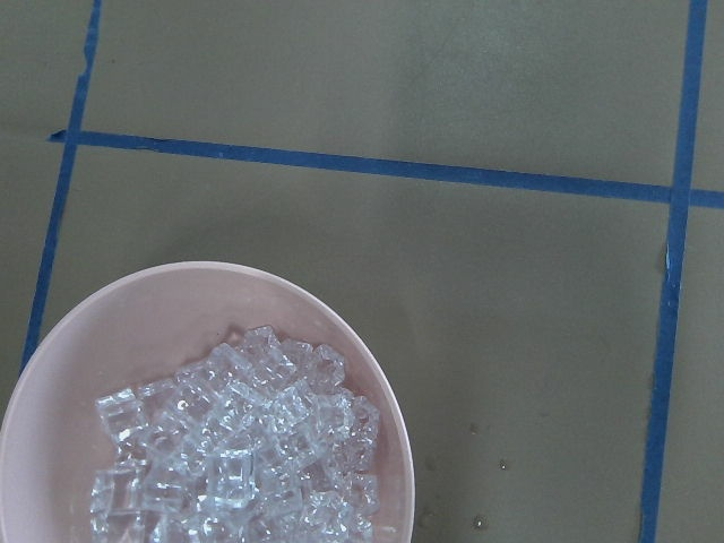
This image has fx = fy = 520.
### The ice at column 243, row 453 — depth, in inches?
~10.9 inches.

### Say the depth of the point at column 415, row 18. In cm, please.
~34.6 centimeters.

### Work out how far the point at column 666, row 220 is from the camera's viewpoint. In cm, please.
~31.1 centimeters.

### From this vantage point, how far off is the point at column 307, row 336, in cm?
~30.7 centimeters.

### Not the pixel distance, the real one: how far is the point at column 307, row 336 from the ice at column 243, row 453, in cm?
~7.2 centimeters.

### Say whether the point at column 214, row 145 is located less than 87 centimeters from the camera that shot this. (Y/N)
Y.

